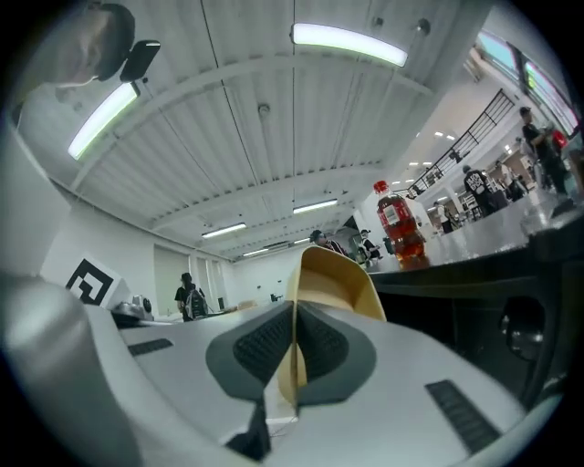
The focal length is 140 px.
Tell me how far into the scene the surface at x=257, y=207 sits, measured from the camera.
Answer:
322 centimeters
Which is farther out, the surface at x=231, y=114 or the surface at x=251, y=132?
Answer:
the surface at x=251, y=132
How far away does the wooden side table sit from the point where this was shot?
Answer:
no wooden side table in this image
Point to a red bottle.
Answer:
x=400, y=224
